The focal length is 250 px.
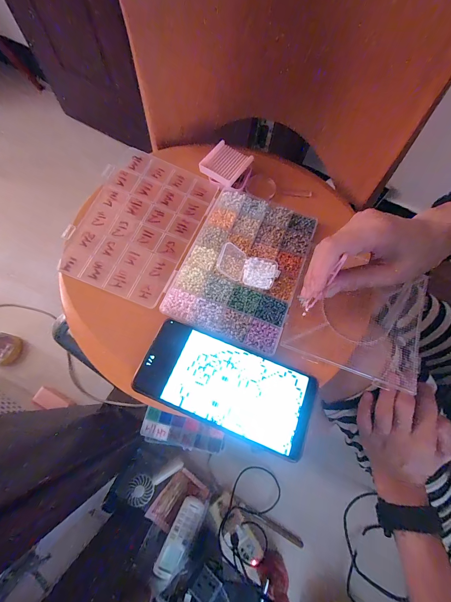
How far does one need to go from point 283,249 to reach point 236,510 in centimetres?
57.9

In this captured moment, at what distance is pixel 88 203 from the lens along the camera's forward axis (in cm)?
31.1

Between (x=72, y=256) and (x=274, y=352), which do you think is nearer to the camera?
(x=274, y=352)

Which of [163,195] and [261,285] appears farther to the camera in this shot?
[163,195]

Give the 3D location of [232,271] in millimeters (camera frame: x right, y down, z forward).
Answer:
(8, -34, 285)

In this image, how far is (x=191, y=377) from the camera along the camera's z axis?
239mm

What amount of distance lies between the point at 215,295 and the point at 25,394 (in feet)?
2.14

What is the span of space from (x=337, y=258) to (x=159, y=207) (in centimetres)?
22.1

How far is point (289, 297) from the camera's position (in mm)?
275

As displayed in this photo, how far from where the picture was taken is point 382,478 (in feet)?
0.97

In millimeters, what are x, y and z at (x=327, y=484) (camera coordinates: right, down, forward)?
(238, 431, 581)

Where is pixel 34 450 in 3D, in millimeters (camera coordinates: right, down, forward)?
(-328, 257, 426)

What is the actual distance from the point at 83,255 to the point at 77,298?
0.172 feet

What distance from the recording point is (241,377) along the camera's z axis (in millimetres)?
240

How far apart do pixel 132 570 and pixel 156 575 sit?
0.150ft

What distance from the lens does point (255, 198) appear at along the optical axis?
0.32 metres

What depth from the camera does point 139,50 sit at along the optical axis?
0.28 metres

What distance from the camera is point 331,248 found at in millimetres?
207

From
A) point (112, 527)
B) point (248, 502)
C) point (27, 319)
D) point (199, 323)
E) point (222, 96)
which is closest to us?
point (199, 323)

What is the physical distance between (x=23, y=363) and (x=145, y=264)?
1.977 ft

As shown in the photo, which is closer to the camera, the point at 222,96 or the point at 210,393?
the point at 210,393

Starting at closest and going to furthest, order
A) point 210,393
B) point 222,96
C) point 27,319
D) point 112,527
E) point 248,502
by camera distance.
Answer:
point 210,393 < point 222,96 < point 112,527 < point 248,502 < point 27,319

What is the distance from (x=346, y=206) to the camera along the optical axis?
1.078 ft
